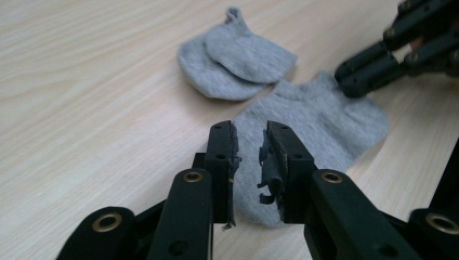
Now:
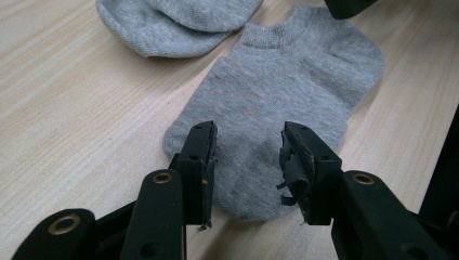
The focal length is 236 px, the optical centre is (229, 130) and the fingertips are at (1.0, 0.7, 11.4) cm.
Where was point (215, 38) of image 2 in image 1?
[259, 87]
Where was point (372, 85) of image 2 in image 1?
[373, 144]
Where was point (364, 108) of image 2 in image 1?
[366, 163]
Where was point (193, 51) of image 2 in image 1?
[242, 95]
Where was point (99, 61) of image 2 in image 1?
[169, 94]
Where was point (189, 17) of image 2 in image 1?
[242, 70]
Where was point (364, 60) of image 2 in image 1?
[371, 122]
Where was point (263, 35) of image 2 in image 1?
[291, 89]
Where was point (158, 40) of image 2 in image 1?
[215, 84]
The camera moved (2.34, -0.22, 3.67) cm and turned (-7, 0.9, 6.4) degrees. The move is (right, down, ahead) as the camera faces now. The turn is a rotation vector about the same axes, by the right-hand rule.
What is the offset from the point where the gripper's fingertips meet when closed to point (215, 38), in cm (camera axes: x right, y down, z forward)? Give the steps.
Same point in image 1: (259, 87)
Lens distortion: small
With the camera's turn undone = (259, 87) rotated by (7, -0.9, -6.4) degrees = (249, 54)
Parallax in x = 249 - 215 = 34 px
Pixels from centre = 249 - 229 = 20 px
Depth = (focal length * move right - pixels from centre * move ahead) / parallax = (236 * 2.34 - 20 * 3.67) / 34 = (552.24 - 73.4) / 34 = 478.84 / 34 = 14.1 cm
Right of the camera = (x - centre x) * depth / focal length = (215 - 229) * 14.1 / 236 = -0.8 cm
Down from the camera = (y - centre y) * depth / focal length = (38 - 130) * 14.1 / 236 = -5.5 cm
From the fingertips = (right, down, depth) - fingertips = (-0.8, -5.5, 14.1) - (1.0, 0.7, 11.4) = (-1.8, -6.2, 2.7) cm
Is that point where the fingertips would close? no
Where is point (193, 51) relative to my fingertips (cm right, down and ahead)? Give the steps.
Same point in image 1: (242, 95)
Lens distortion: small
With the camera's turn undone = (242, 95) rotated by (7, -0.9, -6.4) degrees = (233, 64)
Parallax in x = 233 - 193 = 40 px
Pixels from centre = 233 - 229 = 4 px
Depth = (focal length * move right - pixels from centre * move ahead) / parallax = (236 * 2.34 - 4 * 3.67) / 40 = (552.24 - 14.68) / 40 = 537.56 / 40 = 13.4 cm
Right of the camera = (x - centre x) * depth / focal length = (193 - 229) * 13.4 / 236 = -2.0 cm
Down from the camera = (y - centre y) * depth / focal length = (51 - 130) * 13.4 / 236 = -4.5 cm
From the fingertips = (right, down, depth) - fingertips = (-2.0, -4.5, 13.4) - (1.0, 0.7, 11.4) = (-3.0, -5.2, 2.0) cm
Is that point where the fingertips would close? no
